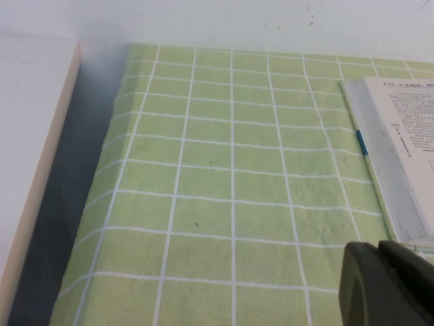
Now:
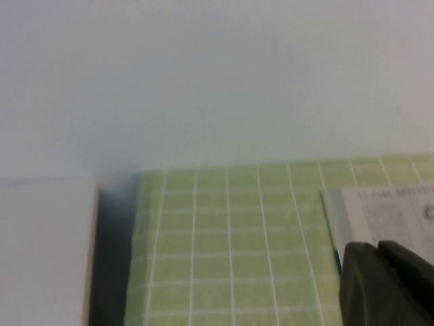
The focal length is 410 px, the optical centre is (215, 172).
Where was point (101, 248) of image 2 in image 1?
[74, 149]
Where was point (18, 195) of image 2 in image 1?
out of view
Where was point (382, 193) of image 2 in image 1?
[410, 85]
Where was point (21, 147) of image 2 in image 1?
out of view
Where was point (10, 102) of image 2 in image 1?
out of view
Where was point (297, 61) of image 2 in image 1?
out of view
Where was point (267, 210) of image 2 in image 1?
[277, 90]
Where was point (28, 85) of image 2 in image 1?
out of view
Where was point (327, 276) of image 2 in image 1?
[347, 151]
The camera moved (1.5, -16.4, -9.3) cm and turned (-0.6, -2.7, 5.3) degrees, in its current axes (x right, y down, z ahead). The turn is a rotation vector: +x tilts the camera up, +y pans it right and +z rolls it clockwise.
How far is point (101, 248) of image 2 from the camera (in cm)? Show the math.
Same point in image 1: (74, 149)
Lens distortion: small
Without the rotation = (74, 149) rotated by (0.6, 2.7, -5.3) degrees = (94, 157)
Parallax in y = 157 - 248 = -91 px
Pixels from centre = 157 - 172 = -15 px
Depth = (focal length * move down - pixels from centre * move ahead) / parallax = (410 * (-16.4) - (-15) * (-9.3)) / (-91) = (-6724 - 139.5) / (-91) = -6863.5 / (-91) = 75.4 cm
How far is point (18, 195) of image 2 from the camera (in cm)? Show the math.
Same point in image 1: out of view, so can't triangulate
Estimated depth: about 60.9 cm
